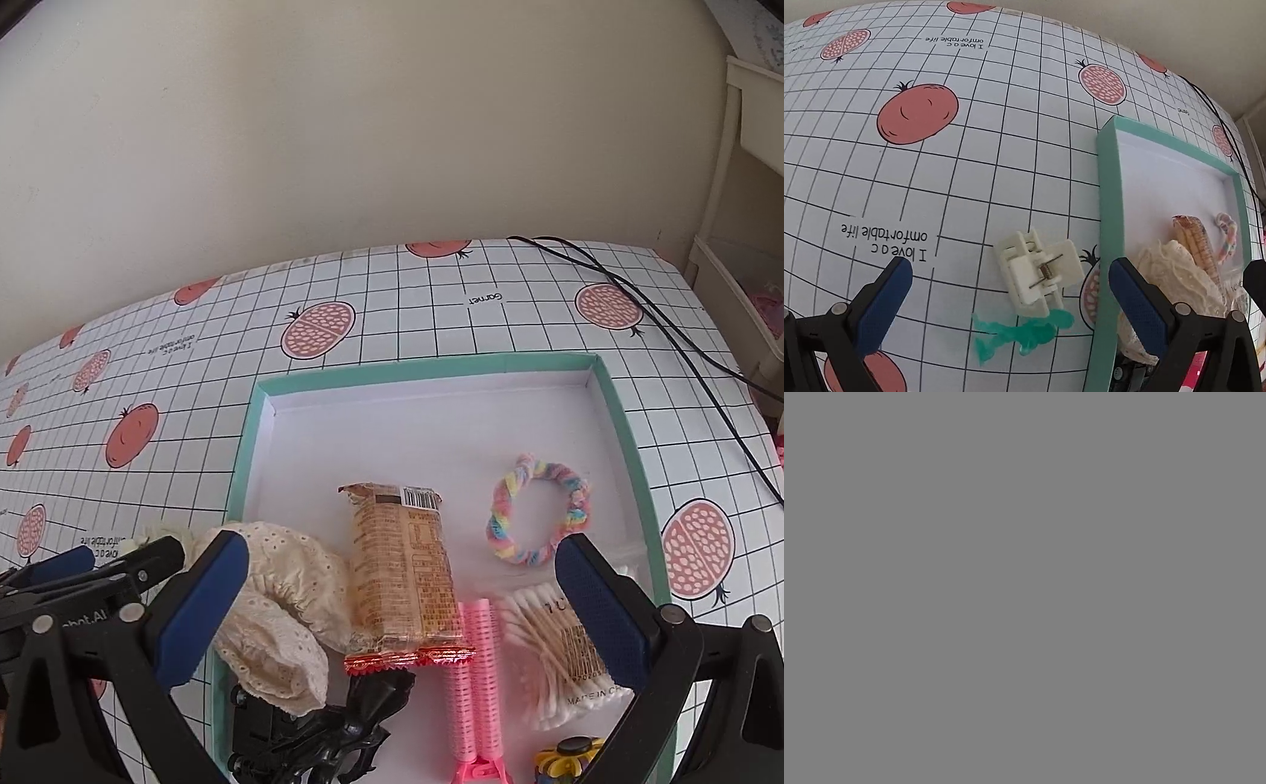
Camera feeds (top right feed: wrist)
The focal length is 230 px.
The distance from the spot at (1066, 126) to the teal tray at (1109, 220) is 8.8 cm.
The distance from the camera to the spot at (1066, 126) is 19.4 cm.
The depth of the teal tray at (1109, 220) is 15.7 cm.
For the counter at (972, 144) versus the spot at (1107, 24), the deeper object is the spot at (1107, 24).
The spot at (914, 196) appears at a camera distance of 14.4 cm.
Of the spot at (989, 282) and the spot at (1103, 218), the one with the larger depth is the spot at (1103, 218).
